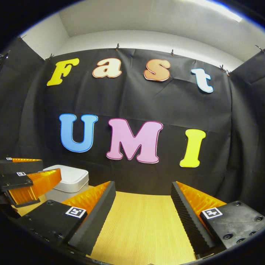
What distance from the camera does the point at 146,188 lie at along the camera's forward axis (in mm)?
777

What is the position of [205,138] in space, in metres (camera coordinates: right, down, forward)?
(0.509, 0.048, 0.706)

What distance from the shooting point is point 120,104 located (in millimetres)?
755

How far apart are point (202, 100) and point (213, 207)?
0.857 meters

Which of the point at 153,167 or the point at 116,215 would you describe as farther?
the point at 153,167

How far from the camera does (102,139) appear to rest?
77.4 centimetres

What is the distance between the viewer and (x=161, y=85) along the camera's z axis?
2.466 feet

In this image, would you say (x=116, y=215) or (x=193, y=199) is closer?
(x=193, y=199)

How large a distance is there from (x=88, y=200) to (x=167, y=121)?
2.342ft

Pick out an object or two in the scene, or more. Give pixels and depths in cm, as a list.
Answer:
- light wood-grain tabletop [142,224]: 41.6 cm

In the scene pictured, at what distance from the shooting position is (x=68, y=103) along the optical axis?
2.522 feet

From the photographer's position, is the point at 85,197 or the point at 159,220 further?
the point at 159,220

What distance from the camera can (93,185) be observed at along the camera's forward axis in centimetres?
81.8

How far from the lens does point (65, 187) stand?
347 mm

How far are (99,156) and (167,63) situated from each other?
0.955 metres

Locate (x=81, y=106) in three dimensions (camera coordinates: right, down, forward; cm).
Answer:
(-37.5, -21.1, 77.7)

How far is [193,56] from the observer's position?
2.529ft

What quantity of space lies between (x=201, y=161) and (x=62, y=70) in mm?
1411
